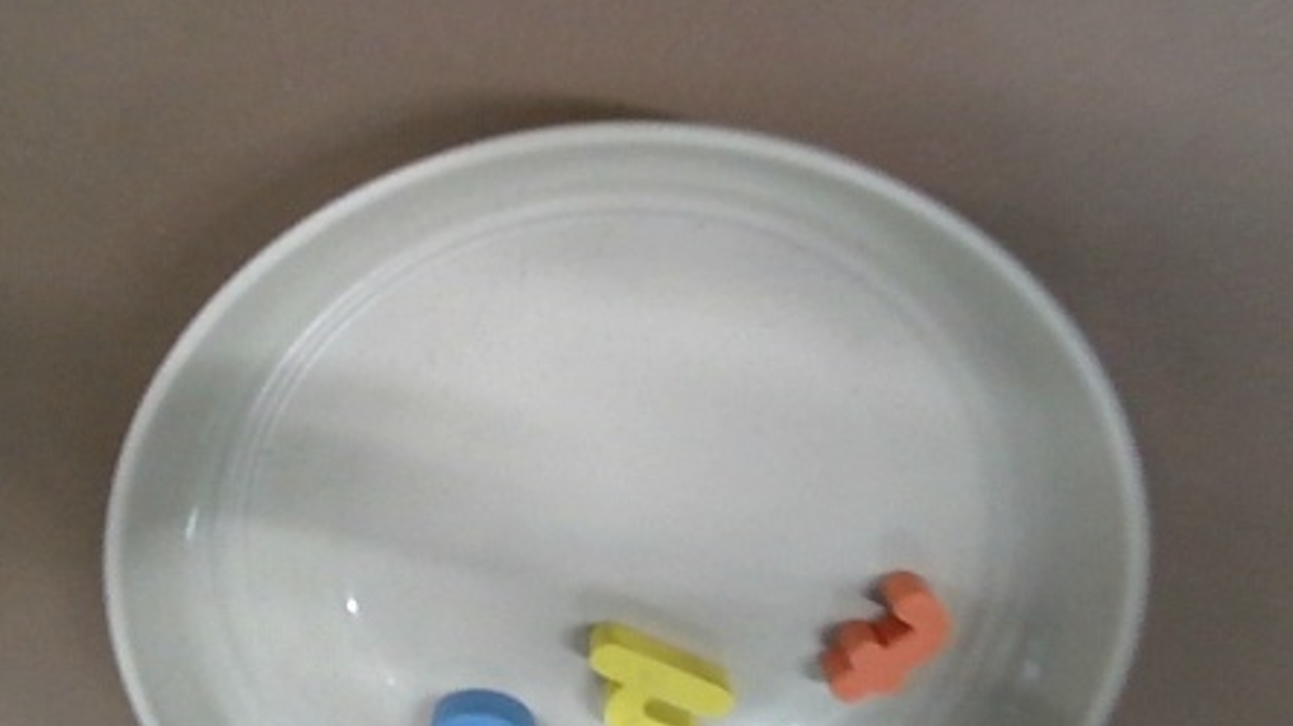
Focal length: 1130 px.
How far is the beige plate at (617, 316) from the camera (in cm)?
21.3
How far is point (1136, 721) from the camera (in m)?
0.262
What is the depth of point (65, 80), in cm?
19.9
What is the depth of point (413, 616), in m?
0.243
